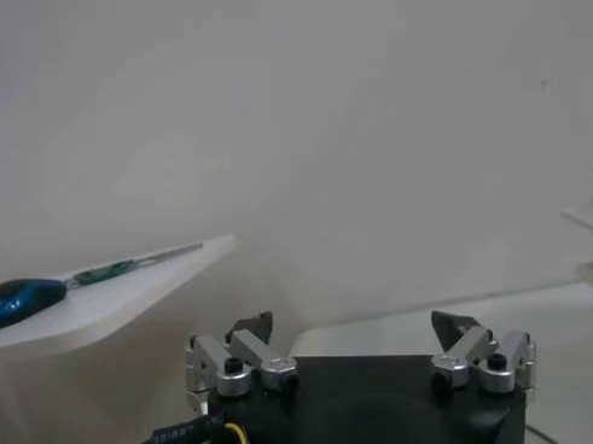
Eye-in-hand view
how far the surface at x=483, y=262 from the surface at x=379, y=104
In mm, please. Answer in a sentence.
The surface at x=483, y=262 and the surface at x=379, y=104 are 308 millimeters apart.
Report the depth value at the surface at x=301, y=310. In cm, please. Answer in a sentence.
The surface at x=301, y=310 sits 72 centimeters from the camera.
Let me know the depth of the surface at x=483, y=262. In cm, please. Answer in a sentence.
In camera coordinates, the surface at x=483, y=262 has a depth of 63 centimeters.
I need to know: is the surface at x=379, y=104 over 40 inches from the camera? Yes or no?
no
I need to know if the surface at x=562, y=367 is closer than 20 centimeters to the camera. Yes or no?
no
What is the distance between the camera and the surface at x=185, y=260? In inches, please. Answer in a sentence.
The range from the camera to the surface at x=185, y=260 is 21 inches.
